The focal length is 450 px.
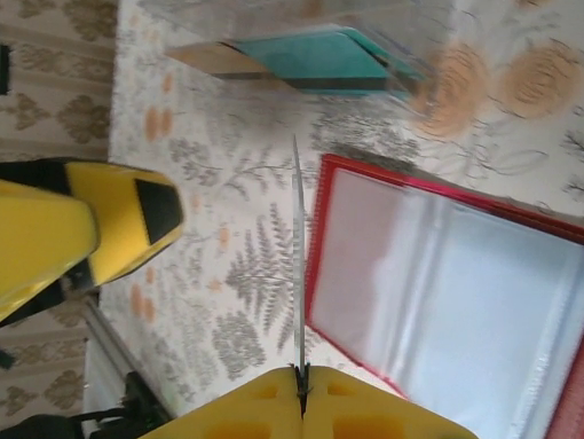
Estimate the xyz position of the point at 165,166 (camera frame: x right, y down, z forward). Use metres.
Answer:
(-0.128, -0.053, 0.453)

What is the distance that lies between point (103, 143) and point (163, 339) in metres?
0.34

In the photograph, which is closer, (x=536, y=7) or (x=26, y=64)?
(x=536, y=7)

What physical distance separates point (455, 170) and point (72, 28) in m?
0.59

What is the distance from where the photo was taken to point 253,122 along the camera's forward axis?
326 millimetres

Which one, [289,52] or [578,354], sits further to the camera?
[289,52]

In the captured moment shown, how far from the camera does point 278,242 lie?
30.2 centimetres

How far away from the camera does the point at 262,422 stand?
0.228ft

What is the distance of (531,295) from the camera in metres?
0.16

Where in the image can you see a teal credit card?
(299, 256)

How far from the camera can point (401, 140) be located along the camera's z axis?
22.1 centimetres

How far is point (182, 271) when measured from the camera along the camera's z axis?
0.42m

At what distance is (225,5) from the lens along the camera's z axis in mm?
356

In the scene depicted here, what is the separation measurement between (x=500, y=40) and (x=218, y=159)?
9.34 inches

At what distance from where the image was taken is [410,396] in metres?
0.21

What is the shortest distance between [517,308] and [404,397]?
0.07 meters

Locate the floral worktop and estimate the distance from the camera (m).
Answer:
(226, 209), 0.356 m

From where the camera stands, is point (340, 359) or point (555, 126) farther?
point (340, 359)

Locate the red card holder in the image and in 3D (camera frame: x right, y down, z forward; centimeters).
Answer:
(465,312), at (7.2, 3.9, 18.5)

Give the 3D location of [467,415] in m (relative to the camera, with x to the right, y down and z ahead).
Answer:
(0.073, 0.081, 0.183)
